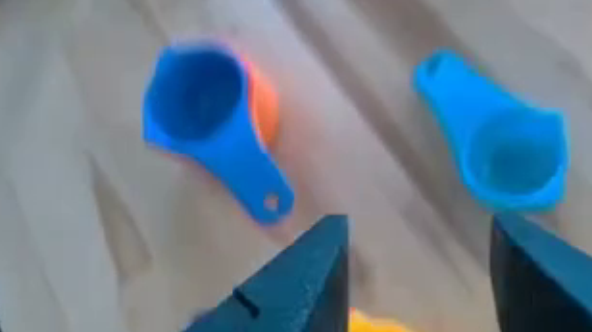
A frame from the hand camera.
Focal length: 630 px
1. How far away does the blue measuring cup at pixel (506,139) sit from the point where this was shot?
Somewhere near 37.8 cm.
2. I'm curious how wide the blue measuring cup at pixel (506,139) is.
That'd be about 5.9 cm.
